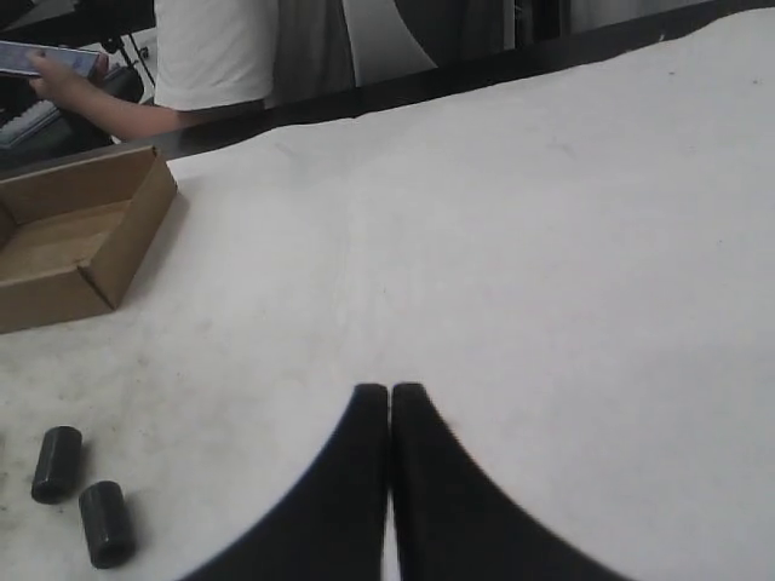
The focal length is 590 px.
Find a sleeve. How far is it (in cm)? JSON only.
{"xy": [216, 45], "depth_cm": 55.9}
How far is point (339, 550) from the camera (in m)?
0.065
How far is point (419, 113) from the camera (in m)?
0.482
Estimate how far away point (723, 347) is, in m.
0.254
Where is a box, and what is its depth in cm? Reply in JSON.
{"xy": [79, 220], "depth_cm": 47.7}
